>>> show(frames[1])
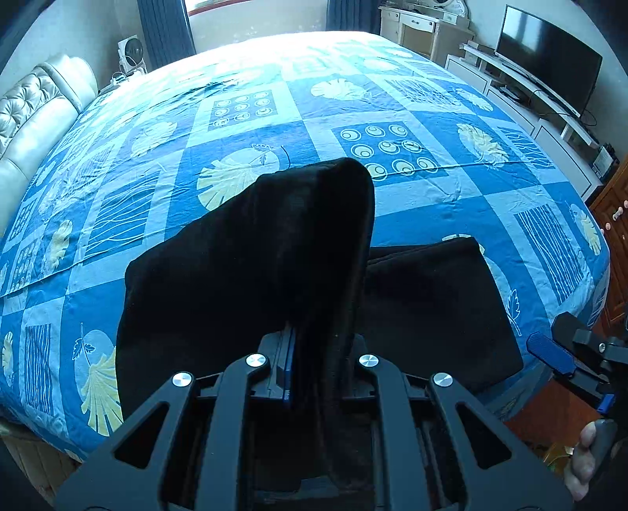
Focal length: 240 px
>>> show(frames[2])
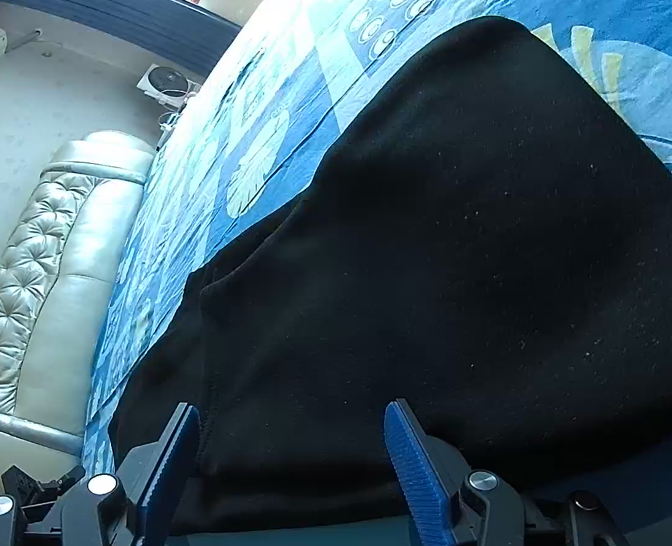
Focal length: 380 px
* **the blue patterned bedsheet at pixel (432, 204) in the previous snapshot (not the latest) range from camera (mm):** 278
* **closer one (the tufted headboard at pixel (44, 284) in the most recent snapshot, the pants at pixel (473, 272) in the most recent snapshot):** pants
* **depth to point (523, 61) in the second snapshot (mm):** 103
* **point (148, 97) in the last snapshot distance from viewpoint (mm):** 2458
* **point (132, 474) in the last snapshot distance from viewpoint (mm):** 74
